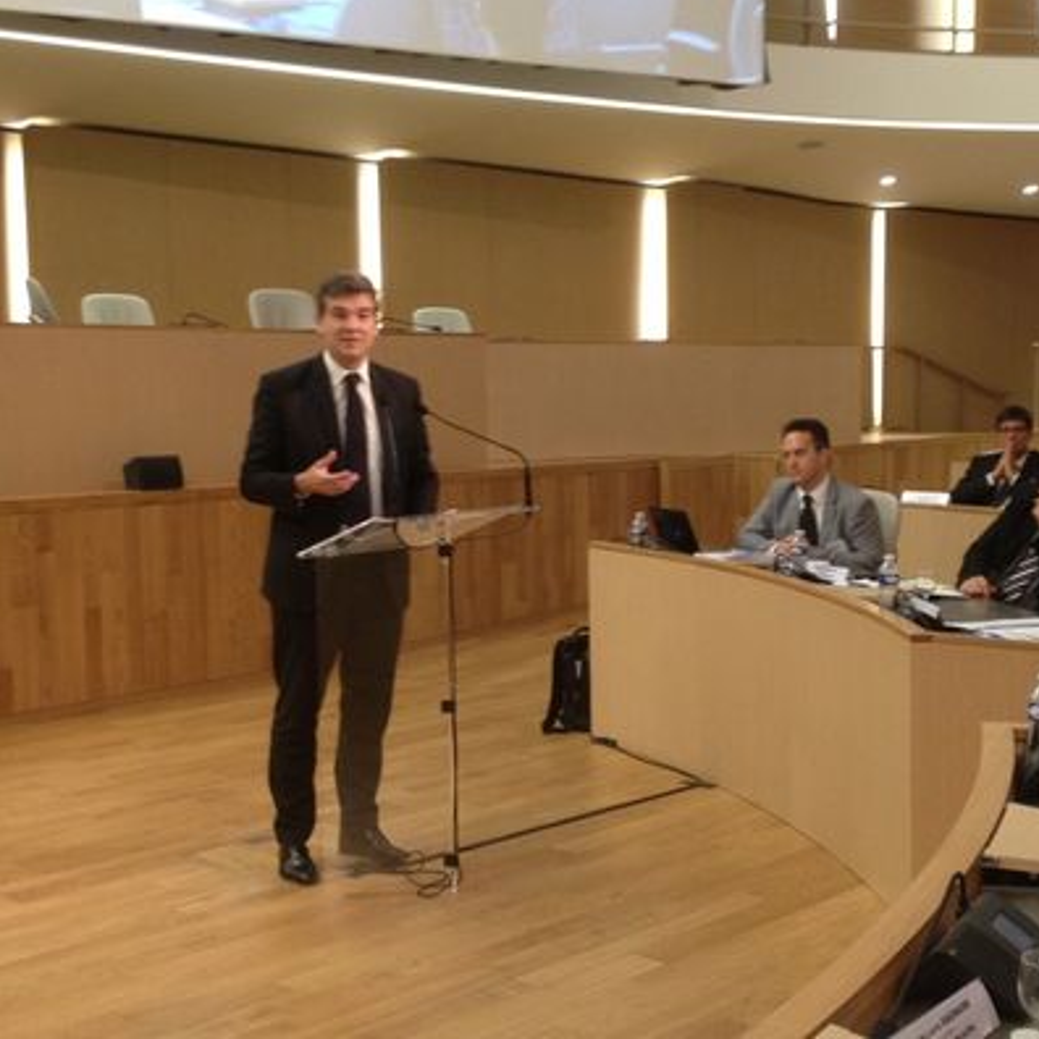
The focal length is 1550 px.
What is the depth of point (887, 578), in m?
5.119
